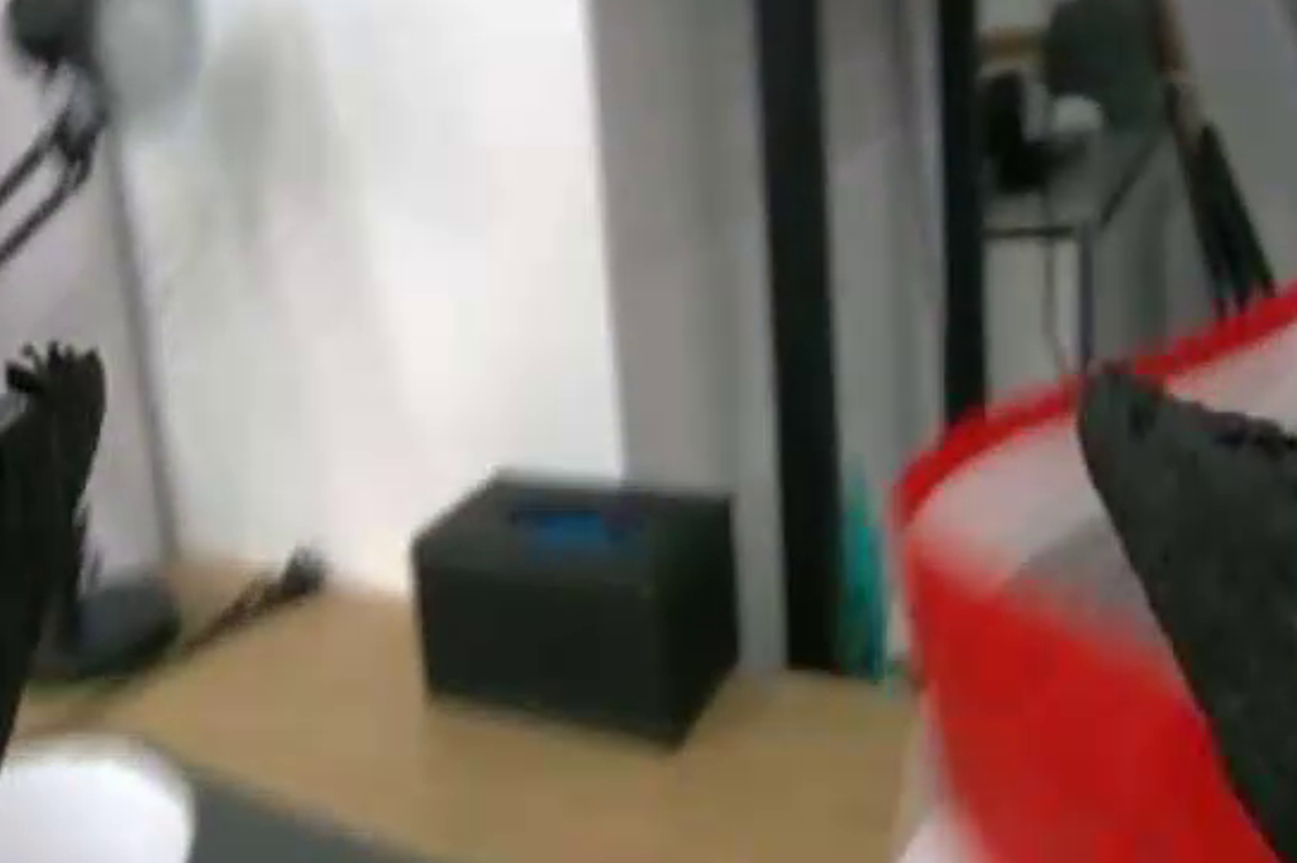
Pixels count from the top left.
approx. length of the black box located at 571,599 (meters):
0.227
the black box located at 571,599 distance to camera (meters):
0.767
